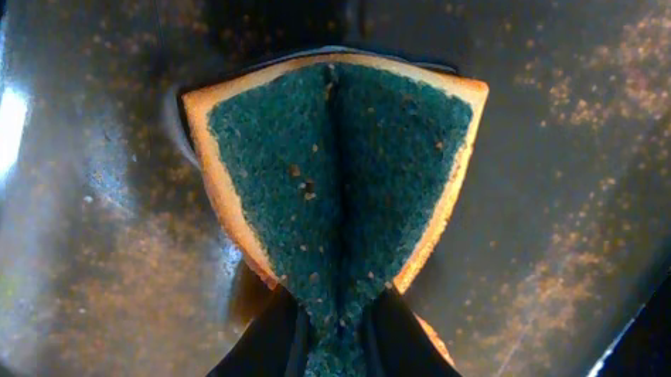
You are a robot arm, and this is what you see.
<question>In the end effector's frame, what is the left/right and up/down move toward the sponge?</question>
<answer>In its own frame, the gripper should go toward the sponge by 0 cm right and 3 cm up.</answer>
